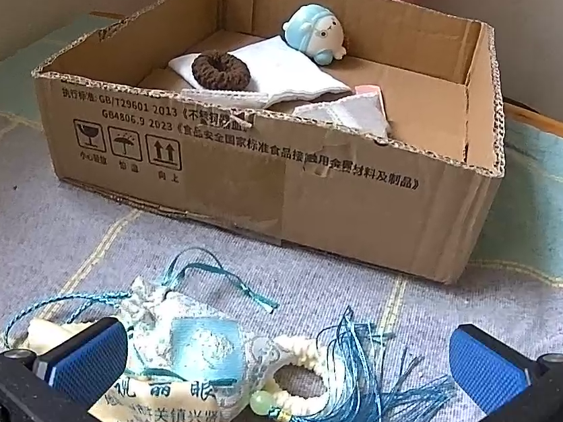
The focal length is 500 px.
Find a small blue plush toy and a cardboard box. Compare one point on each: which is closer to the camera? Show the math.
Small blue plush toy: at (312, 31), depth ~ 39.9 cm
Cardboard box: at (406, 201), depth ~ 23.0 cm
Depths: 23.0 < 39.9
Closer: cardboard box
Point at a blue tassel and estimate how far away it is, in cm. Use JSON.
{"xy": [372, 417], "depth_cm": 19.7}
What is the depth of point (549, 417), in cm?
6.8
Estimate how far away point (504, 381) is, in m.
0.10
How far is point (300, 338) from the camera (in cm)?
21.5
